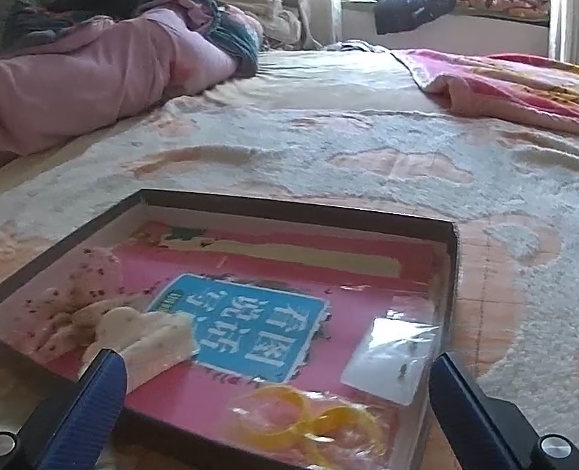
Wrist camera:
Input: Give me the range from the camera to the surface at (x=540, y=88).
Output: around 863 mm
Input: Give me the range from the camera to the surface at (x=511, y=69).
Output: around 1111 mm
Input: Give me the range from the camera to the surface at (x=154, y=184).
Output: around 520 mm
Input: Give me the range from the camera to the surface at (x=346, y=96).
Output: around 859 mm
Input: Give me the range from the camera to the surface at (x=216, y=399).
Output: around 223 mm
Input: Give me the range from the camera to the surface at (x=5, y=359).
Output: around 227 mm
